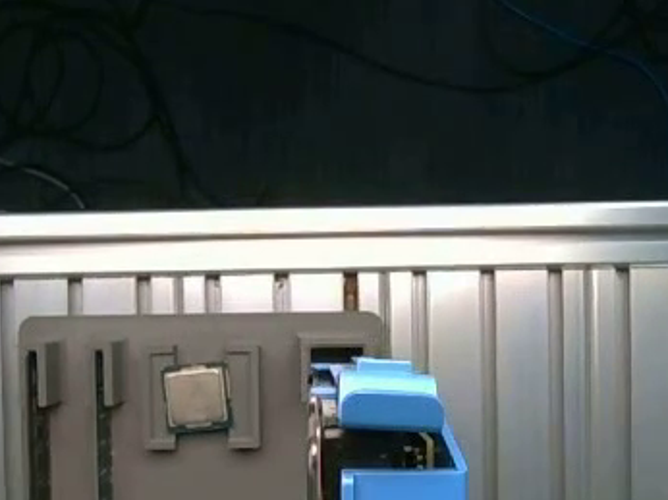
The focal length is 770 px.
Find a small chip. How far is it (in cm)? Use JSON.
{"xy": [195, 388], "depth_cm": 42.2}
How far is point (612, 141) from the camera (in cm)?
127.4
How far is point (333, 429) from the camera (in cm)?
12.6
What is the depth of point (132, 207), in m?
1.266
